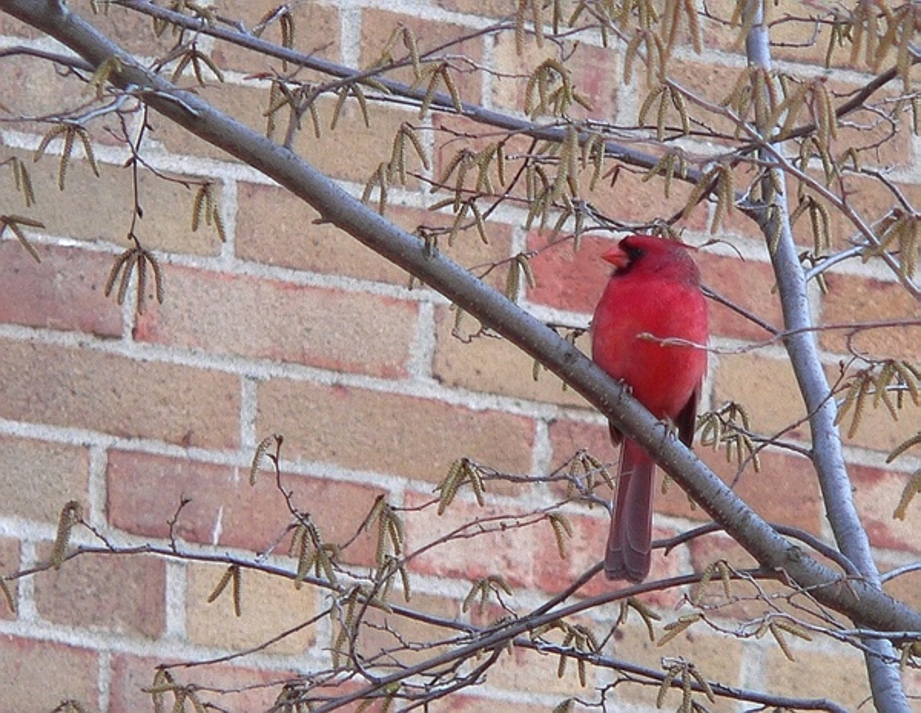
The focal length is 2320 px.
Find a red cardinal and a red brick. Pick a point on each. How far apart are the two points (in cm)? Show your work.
Red cardinal: at (650, 373), depth ≈ 152.9 cm
Red brick: at (283, 322), depth ≈ 150.1 cm
Gap across the image ≈ 24.2 cm
Depth gap = 152.9 − 150.1 = 2.8 cm
Straight-line distance = √(gap across the image² + depth gap²) = √(24.2² + 2.8²) = 24.4 cm
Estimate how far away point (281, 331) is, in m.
1.501
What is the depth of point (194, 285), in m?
1.503
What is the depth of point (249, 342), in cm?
149.7
